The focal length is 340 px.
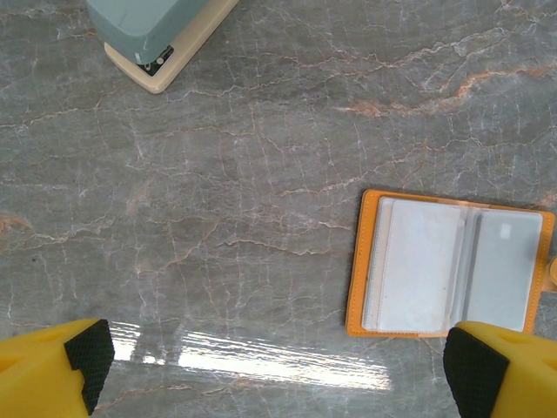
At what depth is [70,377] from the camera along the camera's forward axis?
7.7cm

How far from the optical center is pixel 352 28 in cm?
22.9

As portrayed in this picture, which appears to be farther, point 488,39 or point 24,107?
point 488,39

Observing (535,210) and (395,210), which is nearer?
(395,210)

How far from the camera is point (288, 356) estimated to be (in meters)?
0.243

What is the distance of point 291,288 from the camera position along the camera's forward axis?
239 mm

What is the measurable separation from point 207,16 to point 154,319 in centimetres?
19.2

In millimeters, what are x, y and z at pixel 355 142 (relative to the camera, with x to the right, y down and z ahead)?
(56, -47, 236)

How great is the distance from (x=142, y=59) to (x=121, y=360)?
186 millimetres

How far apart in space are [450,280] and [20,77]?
31.0cm

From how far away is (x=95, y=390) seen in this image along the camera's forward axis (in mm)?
87

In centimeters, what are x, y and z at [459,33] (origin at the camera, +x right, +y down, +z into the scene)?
(13.3, -12.6, 24.2)

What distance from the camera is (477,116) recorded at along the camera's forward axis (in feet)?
0.821

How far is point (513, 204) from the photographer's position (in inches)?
10.34

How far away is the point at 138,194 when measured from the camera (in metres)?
0.216

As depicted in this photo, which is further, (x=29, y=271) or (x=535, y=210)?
(x=535, y=210)

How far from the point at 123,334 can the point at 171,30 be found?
0.185 m
